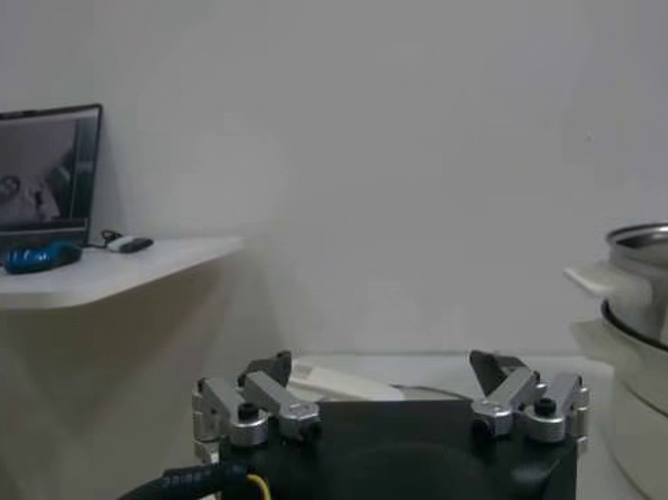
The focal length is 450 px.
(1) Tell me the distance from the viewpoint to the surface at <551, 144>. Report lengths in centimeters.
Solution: 63 centimeters.
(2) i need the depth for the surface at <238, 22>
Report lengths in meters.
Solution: 0.71 meters.
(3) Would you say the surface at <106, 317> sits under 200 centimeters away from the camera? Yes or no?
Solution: Yes.
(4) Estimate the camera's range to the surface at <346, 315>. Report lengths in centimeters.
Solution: 74 centimeters.
